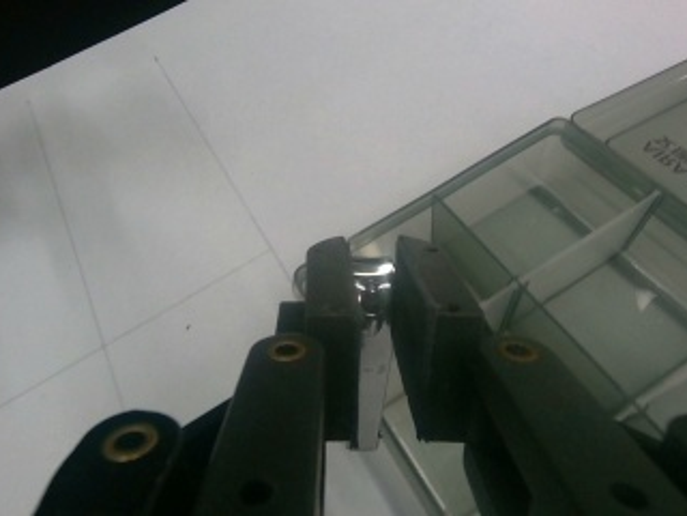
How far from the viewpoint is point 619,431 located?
55 millimetres

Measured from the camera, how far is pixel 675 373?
176 mm

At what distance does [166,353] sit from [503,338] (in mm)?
177

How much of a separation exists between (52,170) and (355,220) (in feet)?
0.656

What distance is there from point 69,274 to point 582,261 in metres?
0.246

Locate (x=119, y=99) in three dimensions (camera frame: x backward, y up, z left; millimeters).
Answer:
(-312, 108, 153)

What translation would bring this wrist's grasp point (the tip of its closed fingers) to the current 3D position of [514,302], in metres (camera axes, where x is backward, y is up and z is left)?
(-0.054, -0.009, -0.055)

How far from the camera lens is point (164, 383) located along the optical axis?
0.205m

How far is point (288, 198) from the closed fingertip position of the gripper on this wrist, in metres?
0.144

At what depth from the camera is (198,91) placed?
0.303 m

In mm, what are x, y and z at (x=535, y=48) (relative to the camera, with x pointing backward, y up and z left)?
(-276, 123, -112)

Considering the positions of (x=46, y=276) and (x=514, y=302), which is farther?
(x=46, y=276)

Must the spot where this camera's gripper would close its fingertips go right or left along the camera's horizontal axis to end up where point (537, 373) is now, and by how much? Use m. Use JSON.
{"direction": "right", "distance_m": 0.022}

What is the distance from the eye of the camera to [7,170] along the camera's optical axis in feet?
0.962

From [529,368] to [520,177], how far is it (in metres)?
0.165

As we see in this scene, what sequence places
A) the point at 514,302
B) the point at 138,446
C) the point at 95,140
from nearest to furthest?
the point at 138,446, the point at 514,302, the point at 95,140

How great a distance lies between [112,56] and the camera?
1.111 ft

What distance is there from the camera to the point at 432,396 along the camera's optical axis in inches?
3.02

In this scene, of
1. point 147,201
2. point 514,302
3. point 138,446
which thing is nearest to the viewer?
point 138,446

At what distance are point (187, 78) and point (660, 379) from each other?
0.310 meters

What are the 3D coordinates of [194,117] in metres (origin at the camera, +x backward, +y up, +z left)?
(-0.291, 0.089, 0.094)

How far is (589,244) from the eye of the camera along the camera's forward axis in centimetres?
16.7

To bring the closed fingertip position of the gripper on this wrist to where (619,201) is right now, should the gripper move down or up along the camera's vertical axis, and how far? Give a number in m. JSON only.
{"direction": "up", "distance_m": 0.033}

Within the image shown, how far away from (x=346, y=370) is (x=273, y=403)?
0.021m

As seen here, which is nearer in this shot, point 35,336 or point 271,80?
point 35,336

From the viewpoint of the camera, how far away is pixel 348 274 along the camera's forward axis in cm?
9.0

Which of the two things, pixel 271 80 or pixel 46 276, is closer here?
pixel 46 276
